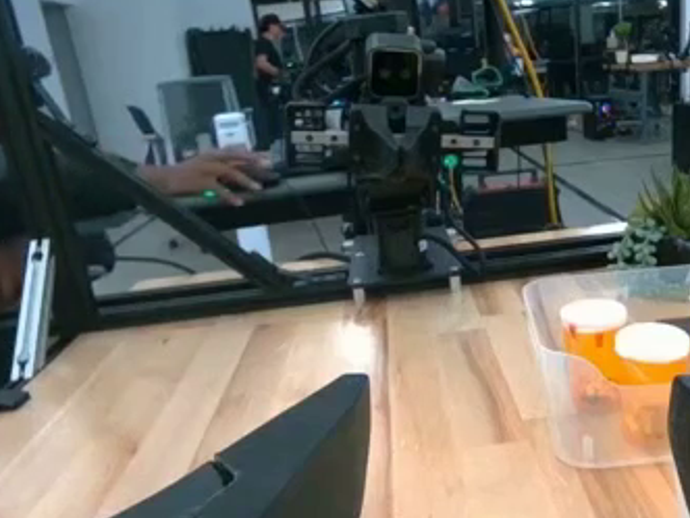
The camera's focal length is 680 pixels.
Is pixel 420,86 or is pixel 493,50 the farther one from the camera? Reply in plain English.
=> Seen from the camera, of pixel 420,86 and pixel 493,50 the further one is pixel 493,50.
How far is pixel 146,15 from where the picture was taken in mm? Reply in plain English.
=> In this image, the depth of pixel 146,15 is roughly 4626 mm.
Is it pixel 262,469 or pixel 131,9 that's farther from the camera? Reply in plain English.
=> When pixel 262,469 and pixel 131,9 are compared by camera distance, the farther is pixel 131,9.
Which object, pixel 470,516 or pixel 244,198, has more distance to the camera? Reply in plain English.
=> Seen from the camera, of pixel 470,516 and pixel 244,198 the further one is pixel 244,198.
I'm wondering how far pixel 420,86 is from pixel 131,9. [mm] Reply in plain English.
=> The distance of pixel 131,9 from pixel 420,86 is about 4482 mm.
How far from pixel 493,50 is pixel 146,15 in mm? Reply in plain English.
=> In the real scene, pixel 146,15 and pixel 493,50 are separated by 3574 mm, point to point.
